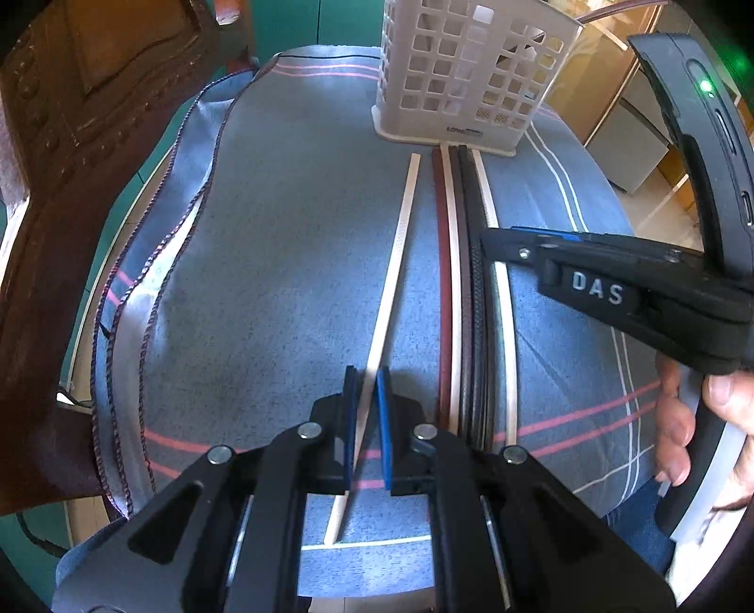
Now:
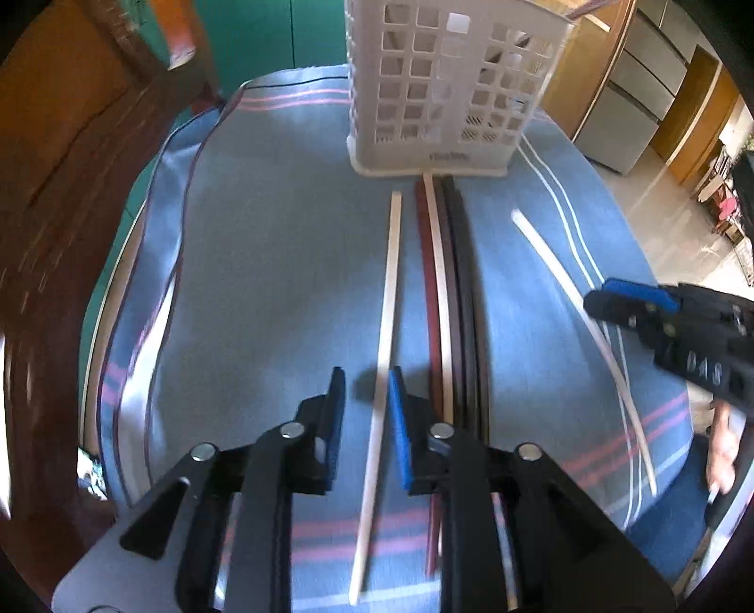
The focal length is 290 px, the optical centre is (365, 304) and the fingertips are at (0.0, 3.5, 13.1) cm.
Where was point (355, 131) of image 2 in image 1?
[382, 99]
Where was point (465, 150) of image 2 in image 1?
[479, 128]
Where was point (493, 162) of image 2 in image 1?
[503, 142]
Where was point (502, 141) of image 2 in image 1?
[512, 124]
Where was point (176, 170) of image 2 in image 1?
[209, 118]
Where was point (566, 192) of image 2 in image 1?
[569, 177]
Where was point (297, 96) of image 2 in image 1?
[329, 68]
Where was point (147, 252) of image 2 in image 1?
[173, 181]
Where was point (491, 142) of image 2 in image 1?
[502, 123]
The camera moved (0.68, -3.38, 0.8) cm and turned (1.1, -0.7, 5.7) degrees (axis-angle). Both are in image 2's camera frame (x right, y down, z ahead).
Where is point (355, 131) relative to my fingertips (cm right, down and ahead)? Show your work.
In image 1: (382, 99)
Lens distortion: too large to triangulate
Depth ~ 17.3 cm
Right of the camera ~ -0.7 cm
Down from the camera ~ -11.8 cm
From the fingertips = (right, down, depth) - fingertips = (-0.7, -11.8, 17.3) - (0.0, 3.5, 13.1) = (-0.7, -15.3, 4.2) cm
Is that point where the fingertips would close? no
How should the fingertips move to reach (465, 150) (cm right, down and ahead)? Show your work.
In image 1: (479, 128)
Lens distortion: too large to triangulate
Depth ~ 18.7 cm
Right of the camera ~ 7.6 cm
Down from the camera ~ -11.6 cm
From the fingertips = (right, down, depth) - fingertips = (7.6, -11.6, 18.7) - (0.0, 3.5, 13.1) = (7.6, -15.1, 5.6) cm
Is that point where the fingertips would close? no
